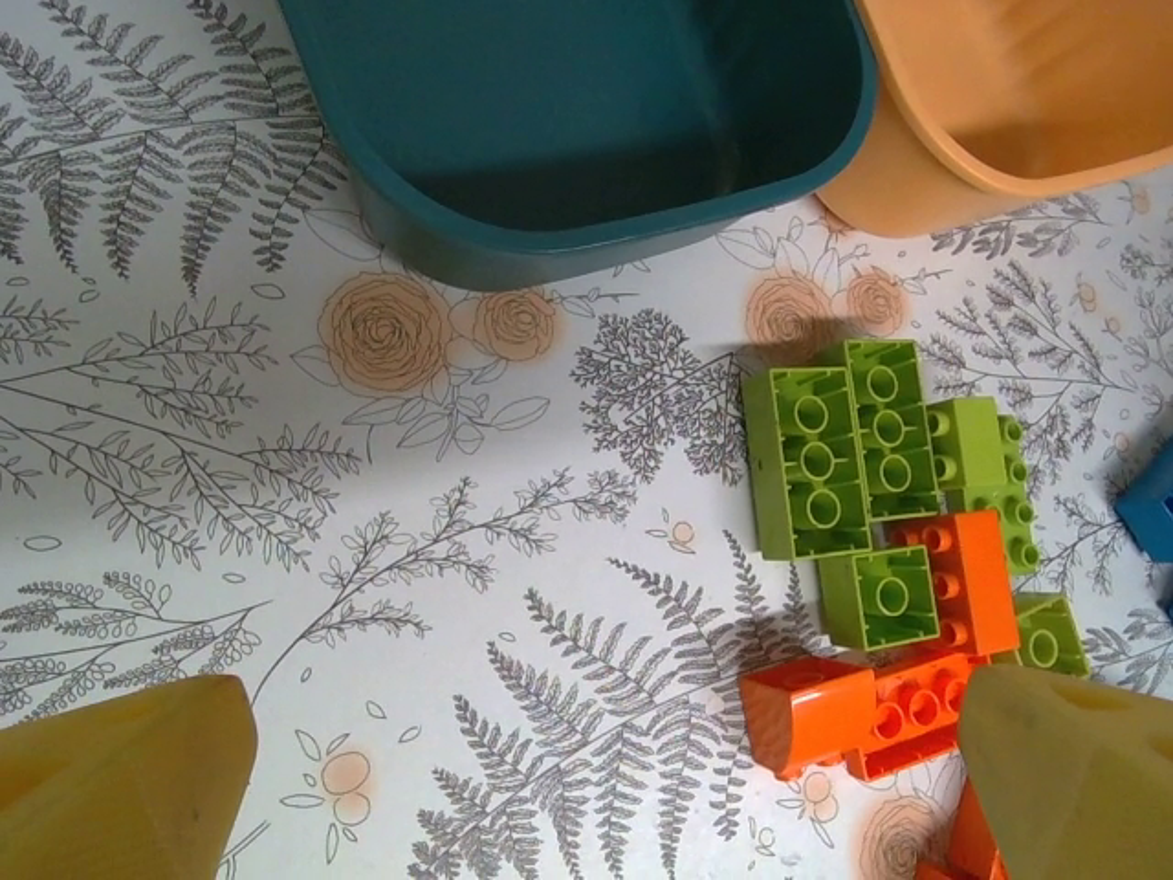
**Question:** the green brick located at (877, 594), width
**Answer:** Roughly 37mm.

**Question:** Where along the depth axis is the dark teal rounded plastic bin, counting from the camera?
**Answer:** I'd say 243mm.

